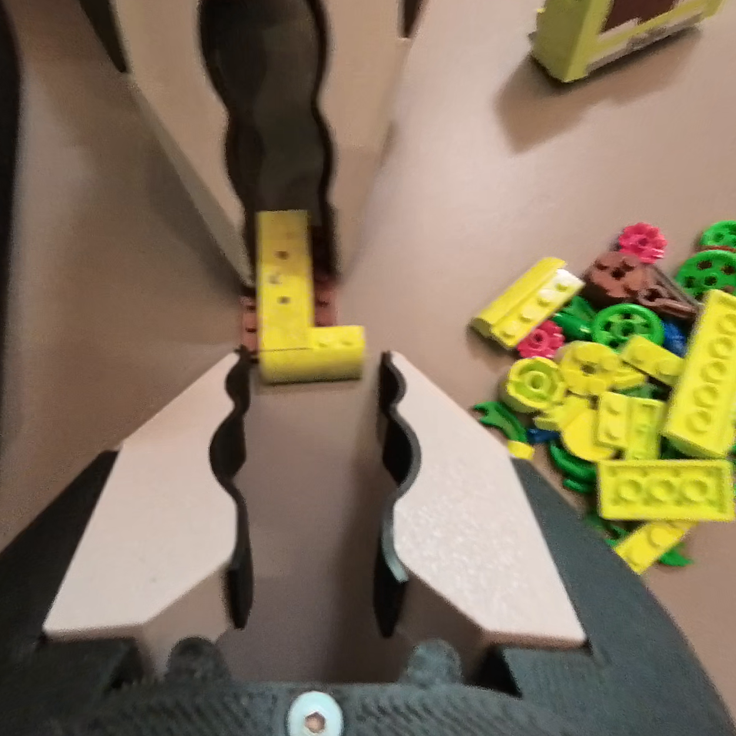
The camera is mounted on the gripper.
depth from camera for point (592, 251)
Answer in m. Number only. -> 0.174
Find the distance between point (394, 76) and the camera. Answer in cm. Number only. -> 13.0
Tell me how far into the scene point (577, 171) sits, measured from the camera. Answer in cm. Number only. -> 18.4
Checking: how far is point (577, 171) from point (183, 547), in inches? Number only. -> 7.2
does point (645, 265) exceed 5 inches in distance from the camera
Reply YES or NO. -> YES
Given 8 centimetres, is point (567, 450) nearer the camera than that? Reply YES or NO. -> NO
